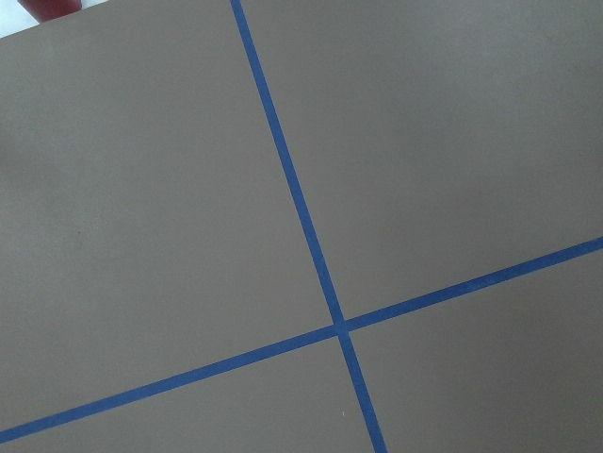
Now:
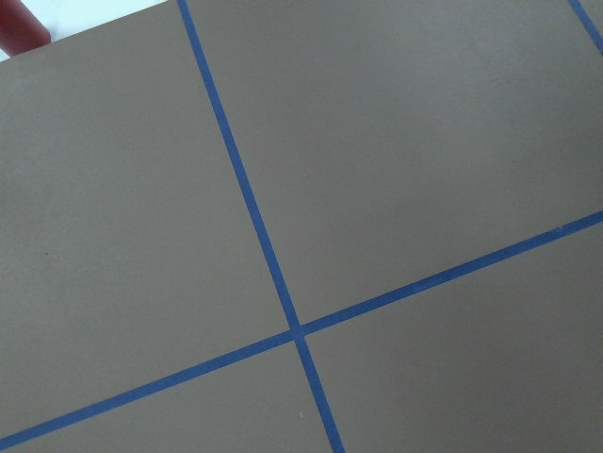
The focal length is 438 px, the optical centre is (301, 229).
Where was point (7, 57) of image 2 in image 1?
[36, 23]
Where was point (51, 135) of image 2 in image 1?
[84, 107]
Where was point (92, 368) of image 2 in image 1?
[125, 354]
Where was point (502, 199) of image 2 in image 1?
[567, 195]
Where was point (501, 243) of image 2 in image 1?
[564, 242]
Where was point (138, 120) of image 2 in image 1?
[177, 94]
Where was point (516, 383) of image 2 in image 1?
[574, 393]
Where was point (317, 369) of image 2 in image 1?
[361, 367]
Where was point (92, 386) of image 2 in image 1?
[125, 373]
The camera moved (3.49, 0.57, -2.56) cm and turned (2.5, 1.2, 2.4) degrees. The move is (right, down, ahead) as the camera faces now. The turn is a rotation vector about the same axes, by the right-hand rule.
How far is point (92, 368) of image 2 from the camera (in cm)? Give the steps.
Same point in image 1: (125, 354)
Lens distortion: small
Corrected for the turn = (125, 354) rotated by (-2.5, -1.2, -2.4) degrees = (118, 384)
Disparity in x = 118 - 92 = 26 px
Pixels from centre = 118 - 301 = -183 px
Depth = (focal length * move right - pixels from centre * move ahead) / disparity = (438 * 3.49 - (-183) * (-2.56)) / 26 = (1528.62 - 468.48) / 26 = 1060.14 / 26 = 40.8 cm
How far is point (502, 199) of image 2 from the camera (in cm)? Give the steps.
Same point in image 1: (567, 195)
Lens distortion: small
Corrected for the turn = (567, 195) rotated by (-2.5, -1.2, -2.4) degrees = (553, 204)
Disparity in x = 553 - 502 = 51 px
Pixels from centre = 553 - 301 = 252 px
Depth = (focal length * move right - pixels from centre * move ahead) / disparity = (438 * 3.49 - 252 * (-2.56)) / 51 = (1528.62 - (-645.12)) / 51 = 2173.74 / 51 = 42.6 cm
